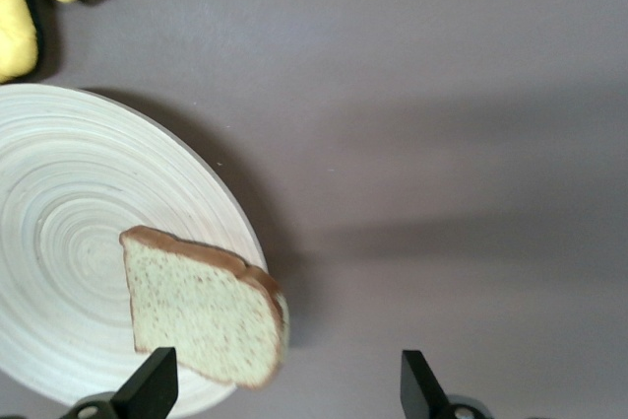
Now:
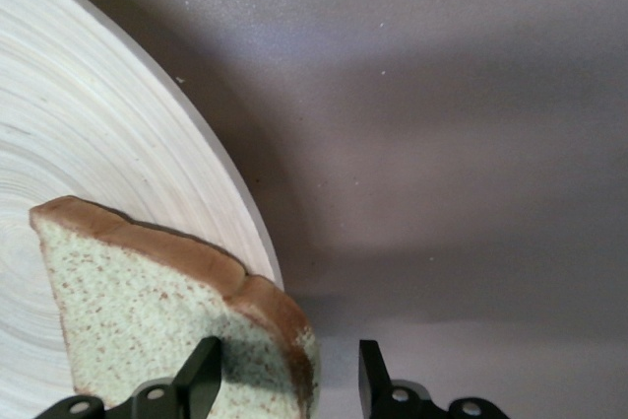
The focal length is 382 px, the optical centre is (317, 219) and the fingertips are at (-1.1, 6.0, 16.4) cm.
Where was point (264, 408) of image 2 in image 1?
[257, 339]
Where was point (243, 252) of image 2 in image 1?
[245, 253]
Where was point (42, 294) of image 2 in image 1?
[114, 288]
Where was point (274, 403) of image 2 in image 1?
[263, 335]
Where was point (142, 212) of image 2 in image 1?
[185, 234]
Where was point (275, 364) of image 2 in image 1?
[264, 311]
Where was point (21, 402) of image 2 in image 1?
[92, 365]
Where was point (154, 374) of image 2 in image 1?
[190, 330]
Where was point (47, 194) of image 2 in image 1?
[126, 225]
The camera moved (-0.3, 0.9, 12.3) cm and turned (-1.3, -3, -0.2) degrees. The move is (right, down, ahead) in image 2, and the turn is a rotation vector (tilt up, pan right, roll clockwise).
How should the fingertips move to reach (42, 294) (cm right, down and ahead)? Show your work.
Same point in image 1: (114, 288)
Lens distortion: small
Without the rotation = (114, 288) rotated by (1.3, 3, 0.2) degrees = (139, 277)
Shift in x = 139 - 42 = 97 px
Pixels from centre = 139 - 317 = -178 px
Depth = (focal length · move right - pixels from centre · move ahead) / shift = (382 · (-0.3) - (-178) · 12.3) / 97 = (-114.6 - (-2189.4)) / 97 = 2074.8 / 97 = 21.4 cm
Right of the camera ≈ -15.6 cm
Down from the camera ≈ 4.2 cm
From the fingertips = (right, down, depth) - fingertips = (-15.6, 4.2, 21.4) - (-1.1, 6.0, 16.4) = (-14.5, -1.8, 5.0) cm
Would closing now pinch that exact spot? no
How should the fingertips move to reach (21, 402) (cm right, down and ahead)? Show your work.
Same point in image 1: (92, 365)
Lens distortion: small
Without the rotation = (92, 365) rotated by (1.3, 3, 0.2) degrees = (119, 350)
Shift in x = 119 - 21 = 98 px
Pixels from centre = 119 - 317 = -198 px
Depth = (focal length · move right - pixels from centre · move ahead) / shift = (382 · (-0.3) - (-198) · 12.3) / 98 = (-114.6 - (-2435.4)) / 98 = 2320.8 / 98 = 23.7 cm
Right of the camera ≈ -18.6 cm
Down from the camera ≈ 11.5 cm
From the fingertips = (right, down, depth) - fingertips = (-18.6, 11.5, 23.7) - (-1.1, 6.0, 16.4) = (-17.5, 5.5, 7.3) cm
Would closing now pinch that exact spot? no
